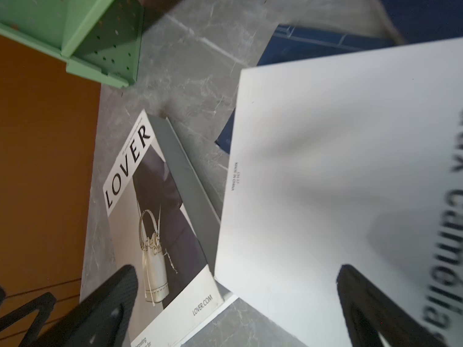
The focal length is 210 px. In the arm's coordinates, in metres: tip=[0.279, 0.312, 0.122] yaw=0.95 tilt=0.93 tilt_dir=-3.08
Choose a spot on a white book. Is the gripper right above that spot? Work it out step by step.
White book: at (330, 170)
Spot straight below the gripper: (289, 252)
Gap right in the image ≈ 0.032 m
Gap up in the image ≈ 0.048 m
Image right, in the arm's axes = (cos(yaw), sin(yaw)) = (cos(0.95), sin(0.95)) = (0.582, 0.813)
Image up, in the arm's axes = (-sin(yaw), cos(yaw)) = (-0.813, 0.582)
Move = gap right × image right + gap up × image up = 0.032 × (0.582, 0.813) + 0.048 × (-0.813, 0.582) = (-0.020, 0.054) m
Target = tip + move = (0.279, 0.312) + (-0.020, 0.054) = (0.259, 0.366) m
Length of the move = √((-0.020)² + 0.054²) = 0.058 m
Lined up (within 0.02 m)? 0.058 ≥ 0.02, so no
